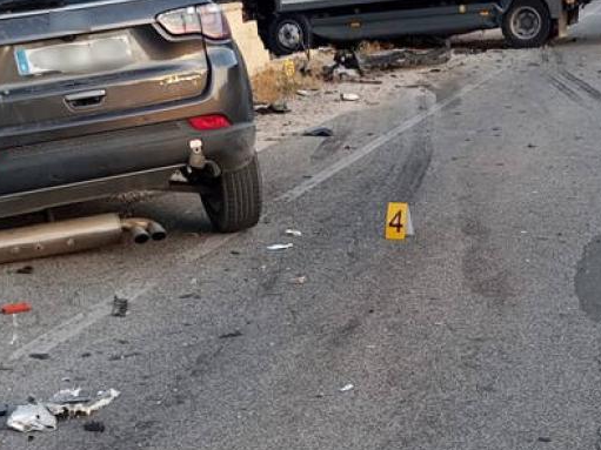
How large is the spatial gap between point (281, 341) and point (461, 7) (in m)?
13.8

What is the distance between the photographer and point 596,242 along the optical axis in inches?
264

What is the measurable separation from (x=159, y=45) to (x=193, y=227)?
166cm

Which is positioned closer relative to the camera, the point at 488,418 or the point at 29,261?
the point at 488,418

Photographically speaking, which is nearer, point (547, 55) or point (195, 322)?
point (195, 322)

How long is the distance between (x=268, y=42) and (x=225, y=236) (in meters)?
11.9

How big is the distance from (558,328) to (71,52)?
2.85 metres

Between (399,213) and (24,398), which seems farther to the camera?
(399,213)

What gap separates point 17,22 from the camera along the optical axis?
19.8ft

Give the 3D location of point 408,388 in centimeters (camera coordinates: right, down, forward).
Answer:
(43, 65, 469)

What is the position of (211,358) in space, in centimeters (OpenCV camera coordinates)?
(-39, 59, 514)

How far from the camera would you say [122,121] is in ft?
20.3

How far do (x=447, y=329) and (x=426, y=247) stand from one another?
59.4 inches

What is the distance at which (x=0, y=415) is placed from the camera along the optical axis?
4.61 meters

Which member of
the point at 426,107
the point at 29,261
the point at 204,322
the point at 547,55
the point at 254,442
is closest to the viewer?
the point at 254,442

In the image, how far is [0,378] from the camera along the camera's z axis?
5.01 metres

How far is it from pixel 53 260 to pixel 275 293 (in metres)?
1.68

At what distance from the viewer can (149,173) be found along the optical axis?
6.33m

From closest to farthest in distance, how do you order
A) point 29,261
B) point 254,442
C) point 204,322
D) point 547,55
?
point 254,442 → point 204,322 → point 29,261 → point 547,55

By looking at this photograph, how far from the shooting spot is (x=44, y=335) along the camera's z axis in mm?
5571

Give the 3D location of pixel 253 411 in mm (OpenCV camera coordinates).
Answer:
(-183, 718, 4527)

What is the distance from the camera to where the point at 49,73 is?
607 cm

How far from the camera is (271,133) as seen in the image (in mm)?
11855
